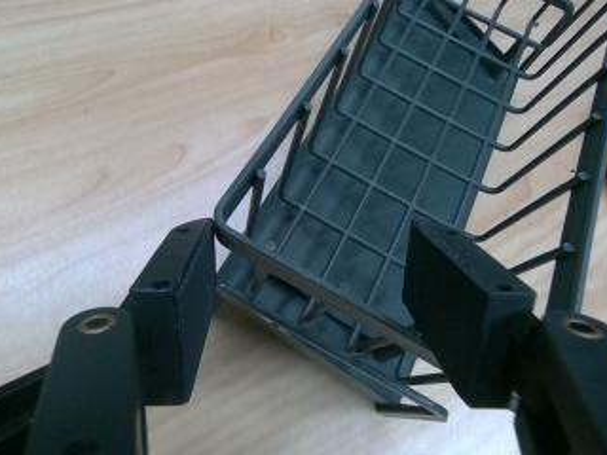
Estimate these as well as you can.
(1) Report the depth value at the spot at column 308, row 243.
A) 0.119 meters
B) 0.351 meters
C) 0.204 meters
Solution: C
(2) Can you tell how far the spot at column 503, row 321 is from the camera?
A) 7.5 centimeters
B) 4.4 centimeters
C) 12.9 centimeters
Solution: A
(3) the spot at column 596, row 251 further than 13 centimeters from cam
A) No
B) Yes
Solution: B
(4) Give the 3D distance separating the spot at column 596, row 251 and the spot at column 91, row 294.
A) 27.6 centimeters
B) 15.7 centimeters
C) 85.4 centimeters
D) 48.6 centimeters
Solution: A
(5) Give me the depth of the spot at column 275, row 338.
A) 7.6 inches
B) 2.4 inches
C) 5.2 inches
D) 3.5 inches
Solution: A
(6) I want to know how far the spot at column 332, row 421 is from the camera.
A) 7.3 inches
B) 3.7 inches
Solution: A
